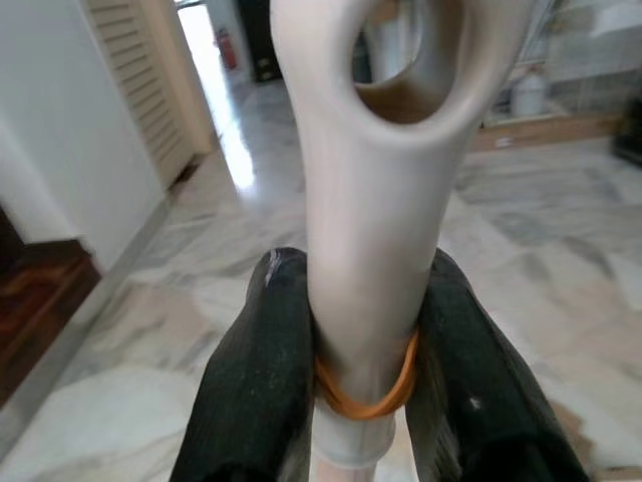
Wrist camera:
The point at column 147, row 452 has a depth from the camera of 0.885 metres.
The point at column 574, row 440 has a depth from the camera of 0.814 metres.
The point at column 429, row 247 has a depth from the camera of 0.064 metres.
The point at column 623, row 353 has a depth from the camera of 0.910 metres.
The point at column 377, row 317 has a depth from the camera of 0.066 metres.
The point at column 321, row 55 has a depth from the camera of 0.073 metres.
